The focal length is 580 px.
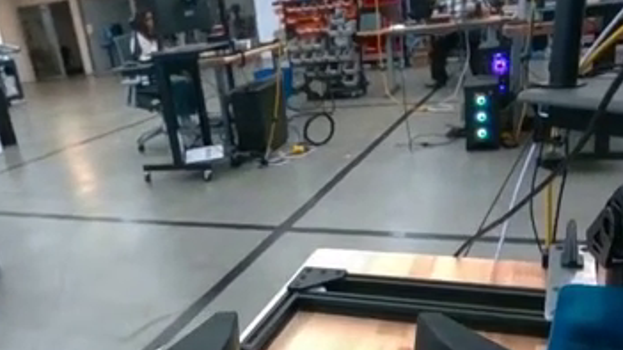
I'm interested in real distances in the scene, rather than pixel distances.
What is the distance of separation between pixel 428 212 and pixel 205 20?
7.262ft

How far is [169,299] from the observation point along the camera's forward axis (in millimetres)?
2566

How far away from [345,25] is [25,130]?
3737mm

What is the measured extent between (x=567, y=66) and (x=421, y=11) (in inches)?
195.40

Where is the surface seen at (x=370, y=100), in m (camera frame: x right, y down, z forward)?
(0.607, -0.775, 6.265)

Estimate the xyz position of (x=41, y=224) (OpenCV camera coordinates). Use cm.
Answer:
(-180.3, 32.8, 371.2)

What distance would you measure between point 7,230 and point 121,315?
5.563 feet

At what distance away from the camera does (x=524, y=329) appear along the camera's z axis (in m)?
0.602

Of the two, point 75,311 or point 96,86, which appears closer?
point 75,311

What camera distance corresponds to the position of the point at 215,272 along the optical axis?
109.64 inches

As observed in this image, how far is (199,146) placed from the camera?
15.099 ft

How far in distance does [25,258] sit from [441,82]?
15.190 ft

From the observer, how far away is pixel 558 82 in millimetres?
1103

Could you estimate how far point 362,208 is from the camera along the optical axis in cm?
340.8

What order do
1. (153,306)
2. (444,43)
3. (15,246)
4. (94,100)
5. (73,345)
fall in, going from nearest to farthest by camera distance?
(73,345), (153,306), (15,246), (444,43), (94,100)

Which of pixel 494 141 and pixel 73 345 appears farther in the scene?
pixel 494 141

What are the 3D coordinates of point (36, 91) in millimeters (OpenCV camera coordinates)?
(-3248, -982, 6700)

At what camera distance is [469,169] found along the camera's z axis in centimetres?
389.5

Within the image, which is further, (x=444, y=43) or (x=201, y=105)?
(x=444, y=43)

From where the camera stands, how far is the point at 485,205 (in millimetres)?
3284

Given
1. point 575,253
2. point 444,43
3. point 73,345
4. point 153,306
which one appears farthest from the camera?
point 444,43

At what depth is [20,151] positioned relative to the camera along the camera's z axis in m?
5.674

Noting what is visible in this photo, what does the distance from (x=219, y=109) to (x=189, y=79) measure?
1.468 ft
